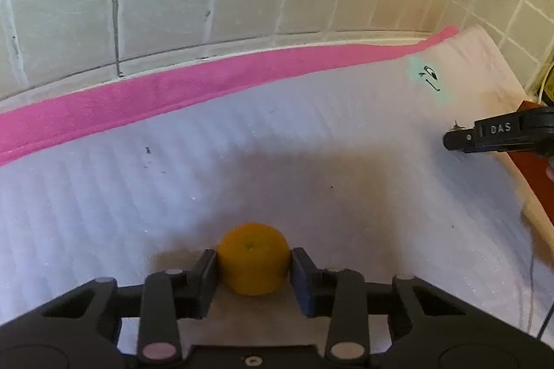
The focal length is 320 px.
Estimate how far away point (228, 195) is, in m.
0.190
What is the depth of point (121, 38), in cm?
20.6
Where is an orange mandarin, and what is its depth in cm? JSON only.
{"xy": [253, 253], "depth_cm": 13.3}
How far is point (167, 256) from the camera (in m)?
0.159
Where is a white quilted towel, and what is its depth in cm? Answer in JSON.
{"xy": [294, 146], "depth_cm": 22.7}
